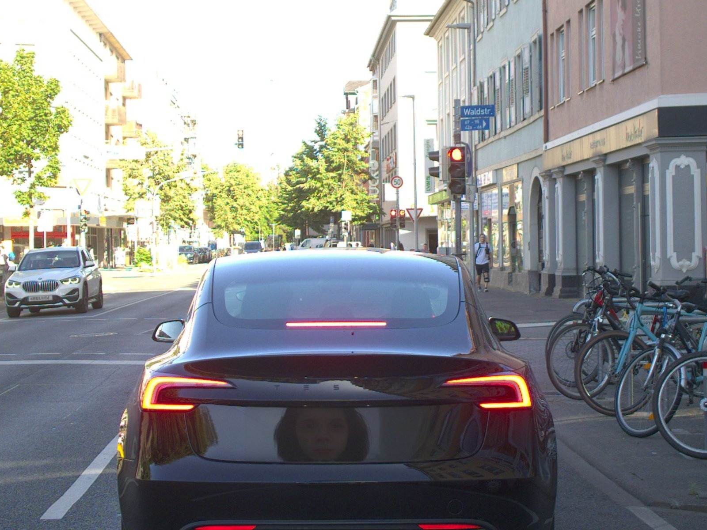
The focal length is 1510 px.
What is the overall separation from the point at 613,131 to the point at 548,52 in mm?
10033

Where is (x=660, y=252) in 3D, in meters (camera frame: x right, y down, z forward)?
(6.10, -0.24, 30.16)

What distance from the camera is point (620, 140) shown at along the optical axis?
31.9 meters

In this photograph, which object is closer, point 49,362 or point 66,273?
point 49,362

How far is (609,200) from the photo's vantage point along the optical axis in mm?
32704

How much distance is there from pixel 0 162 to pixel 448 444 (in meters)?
40.0

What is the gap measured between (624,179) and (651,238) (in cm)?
254

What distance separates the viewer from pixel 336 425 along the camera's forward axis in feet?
18.9

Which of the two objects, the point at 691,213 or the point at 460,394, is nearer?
the point at 460,394

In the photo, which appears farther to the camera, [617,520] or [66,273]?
[66,273]

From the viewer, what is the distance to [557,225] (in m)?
39.4

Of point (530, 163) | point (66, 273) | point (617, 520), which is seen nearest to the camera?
point (617, 520)

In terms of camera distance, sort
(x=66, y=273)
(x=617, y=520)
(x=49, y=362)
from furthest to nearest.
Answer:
(x=66, y=273) → (x=49, y=362) → (x=617, y=520)

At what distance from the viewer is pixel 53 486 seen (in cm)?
940

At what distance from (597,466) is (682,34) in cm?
1867

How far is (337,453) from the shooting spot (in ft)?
18.7

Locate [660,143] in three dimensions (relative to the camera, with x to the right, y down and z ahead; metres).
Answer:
(5.64, -2.21, 27.89)

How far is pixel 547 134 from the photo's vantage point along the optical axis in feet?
138

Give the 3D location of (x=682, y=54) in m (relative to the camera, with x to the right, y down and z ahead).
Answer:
(5.91, -3.76, 27.28)

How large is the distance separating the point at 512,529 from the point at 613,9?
28402 millimetres

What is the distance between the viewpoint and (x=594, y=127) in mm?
35105

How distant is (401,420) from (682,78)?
22.7 metres

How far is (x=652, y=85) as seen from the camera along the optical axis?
1148 inches
